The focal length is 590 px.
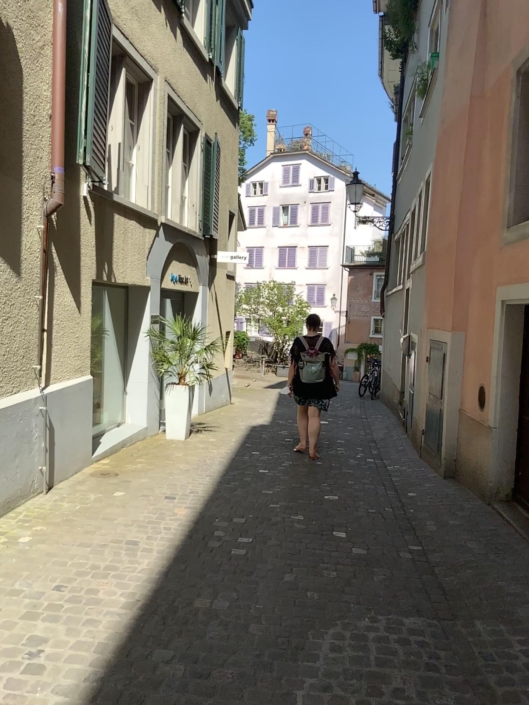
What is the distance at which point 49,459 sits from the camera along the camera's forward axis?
4789 mm

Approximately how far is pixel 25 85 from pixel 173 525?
131 inches

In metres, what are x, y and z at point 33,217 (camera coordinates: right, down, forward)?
(-1.76, -1.00, 4.45)

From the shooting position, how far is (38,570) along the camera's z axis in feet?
10.6

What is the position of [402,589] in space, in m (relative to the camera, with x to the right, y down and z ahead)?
(0.76, 1.34, 3.29)

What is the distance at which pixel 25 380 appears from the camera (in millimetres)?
4414

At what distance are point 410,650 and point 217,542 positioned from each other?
1.58m

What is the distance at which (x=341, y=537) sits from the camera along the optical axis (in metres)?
4.12

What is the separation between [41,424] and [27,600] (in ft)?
6.33

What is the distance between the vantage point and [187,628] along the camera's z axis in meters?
2.70

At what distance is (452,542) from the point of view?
4066 mm

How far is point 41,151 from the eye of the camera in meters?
4.56

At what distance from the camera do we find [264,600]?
305cm

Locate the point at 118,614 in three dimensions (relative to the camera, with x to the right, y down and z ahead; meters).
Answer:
(-0.70, 1.26, 2.81)

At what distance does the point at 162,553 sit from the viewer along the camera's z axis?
362 cm
